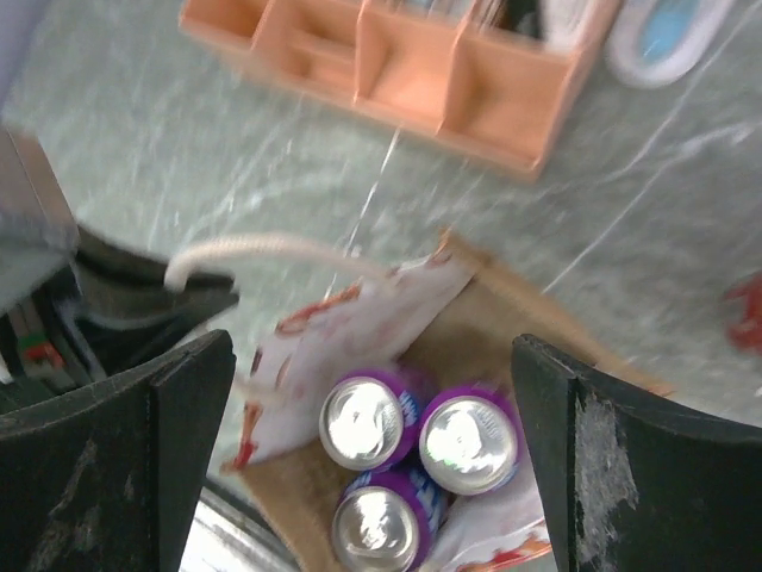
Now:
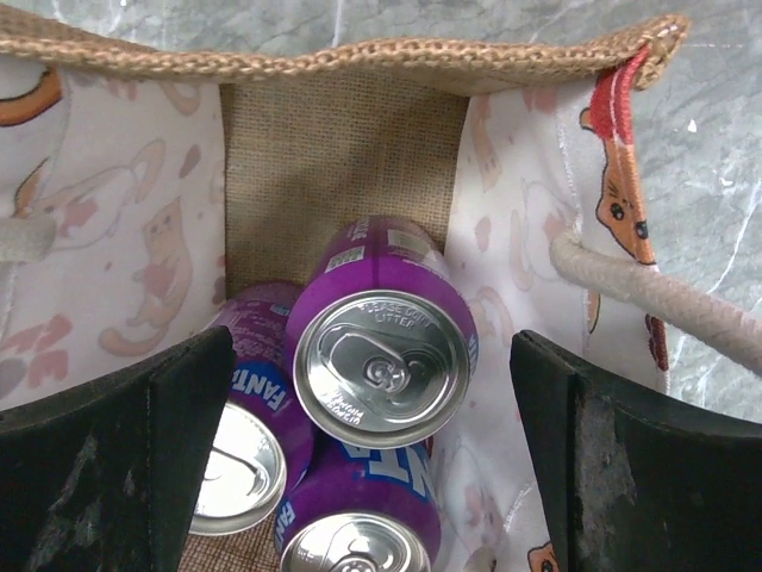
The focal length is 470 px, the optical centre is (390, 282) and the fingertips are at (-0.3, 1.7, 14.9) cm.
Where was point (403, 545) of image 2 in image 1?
[407, 538]
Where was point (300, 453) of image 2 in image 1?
[398, 454]
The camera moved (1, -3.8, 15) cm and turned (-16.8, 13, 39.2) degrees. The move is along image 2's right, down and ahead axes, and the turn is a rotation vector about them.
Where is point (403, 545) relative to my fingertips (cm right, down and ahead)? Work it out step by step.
Same point in image 1: (407, 538)
Lens distortion: small
Corrected for the turn = (407, 538) rotated by (16.8, -13, -39.2) degrees = (409, 360)
Disparity in y = 360 - 545 = -185 px
Pixels from centre = 360 - 282 = 78 px
Depth = (focal length × move down - pixels from centre × move ahead) / disparity = (470 × (-3.8) - 78 × 15) / (-185) = (-1786 - 1170) / (-185) = -2956 / (-185) = 16.0 cm
Right of the camera = (x - centre x) × depth / focal length = (403 - 390) × 16.0 / 470 = 0.4 cm
Down from the camera = (y - centre y) × depth / focal length = (545 - 282) × 16.0 / 470 = 9.0 cm
From the fingertips = (right, down, depth) - fingertips = (0.4, 9.0, 16.0) - (-0.3, 1.7, 14.9) = (0.7, 7.3, 1.1) cm
Is that point where the fingertips would close? no
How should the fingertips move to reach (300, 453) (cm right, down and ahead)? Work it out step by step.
Same point in image 1: (398, 454)
Lens distortion: small
Corrected for the turn = (398, 454) rotated by (16.8, -13, -39.2) degrees = (358, 312)
Disparity in y = 312 - 453 = -141 px
Pixels from centre = 312 - 282 = 30 px
Depth = (focal length × move down - pixels from centre × move ahead) / disparity = (470 × (-3.8) - 30 × 15) / (-141) = (-1786 - 450) / (-141) = -2236 / (-141) = 15.9 cm
Right of the camera = (x - centre x) × depth / focal length = (300 - 390) × 15.9 / 470 = -3.0 cm
Down from the camera = (y - centre y) × depth / focal length = (453 - 282) × 15.9 / 470 = 5.8 cm
From the fingertips = (right, down, depth) - fingertips = (-3.0, 5.8, 15.9) - (-0.3, 1.7, 14.9) = (-2.7, 4.1, 1.0) cm
Is that point where the fingertips would close? no
